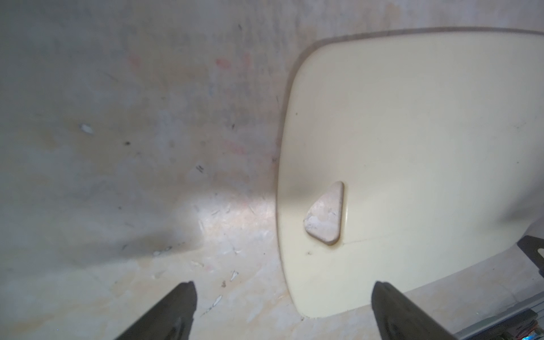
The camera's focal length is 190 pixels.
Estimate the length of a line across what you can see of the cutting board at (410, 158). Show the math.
Real size: about 20.1 cm
Endpoints: (410, 34), (410, 289)
Size in the image = 289 - 34 = 255 px
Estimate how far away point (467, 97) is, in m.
0.122
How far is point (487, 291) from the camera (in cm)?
25.0
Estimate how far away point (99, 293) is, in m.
0.099
